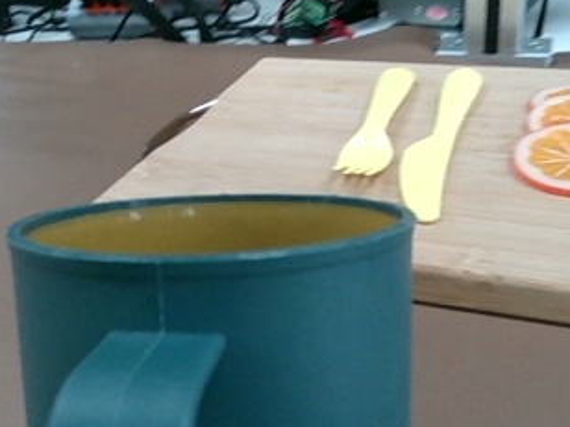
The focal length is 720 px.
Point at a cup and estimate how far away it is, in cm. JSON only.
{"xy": [215, 342], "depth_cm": 10.1}
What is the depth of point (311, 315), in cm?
10.5
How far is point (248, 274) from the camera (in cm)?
10.2
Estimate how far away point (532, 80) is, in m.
0.44
